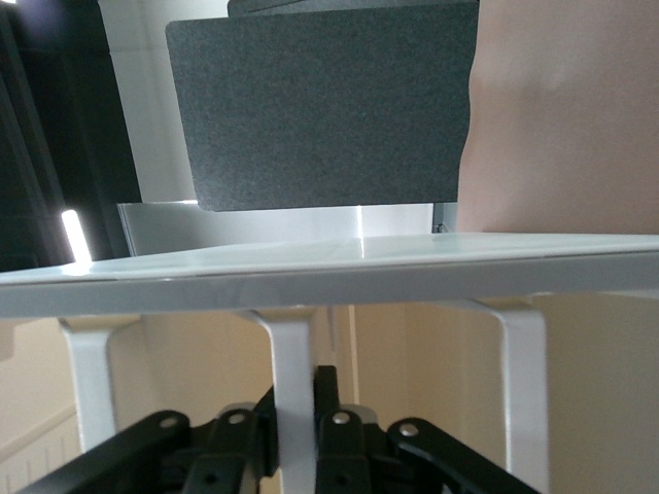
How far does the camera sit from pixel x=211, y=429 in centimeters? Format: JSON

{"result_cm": 10.9}

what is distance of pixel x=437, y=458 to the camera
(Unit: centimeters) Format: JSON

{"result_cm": 9.9}

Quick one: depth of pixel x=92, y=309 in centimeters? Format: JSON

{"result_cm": 11.7}

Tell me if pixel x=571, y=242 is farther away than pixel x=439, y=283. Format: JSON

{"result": true}

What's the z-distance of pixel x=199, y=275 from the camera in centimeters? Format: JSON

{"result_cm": 11.6}

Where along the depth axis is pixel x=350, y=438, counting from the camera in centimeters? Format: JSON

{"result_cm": 10.5}

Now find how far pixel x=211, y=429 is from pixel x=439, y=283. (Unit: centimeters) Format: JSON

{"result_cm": 7.5}

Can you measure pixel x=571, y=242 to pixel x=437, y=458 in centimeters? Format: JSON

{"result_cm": 9.1}

